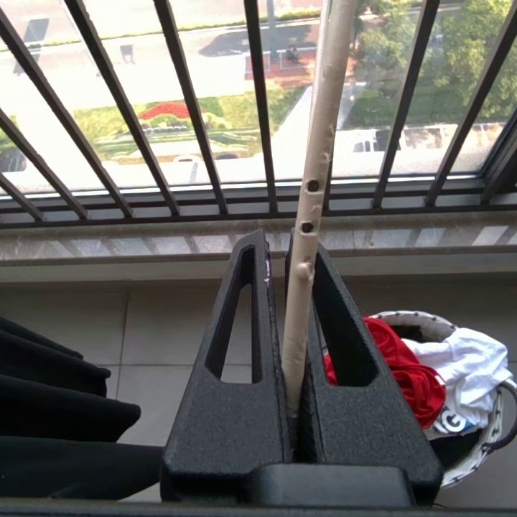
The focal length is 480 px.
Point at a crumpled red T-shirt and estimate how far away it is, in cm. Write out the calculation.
Location: (411, 362)
Edge pixels: (389, 326), (437, 415)
Apparent span = sqrt((437 - 389)**2 + (415 - 326)**2) = 101 px
True span ~ 19.8 cm
Distance from the camera = focal length * true span / apparent span = 480 * 19.8 / 101 = 94.1 cm
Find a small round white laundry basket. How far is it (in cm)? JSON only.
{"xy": [492, 423], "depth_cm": 94.0}
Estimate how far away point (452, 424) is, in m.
0.950
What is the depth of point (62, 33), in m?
0.755
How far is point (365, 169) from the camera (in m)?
1.105
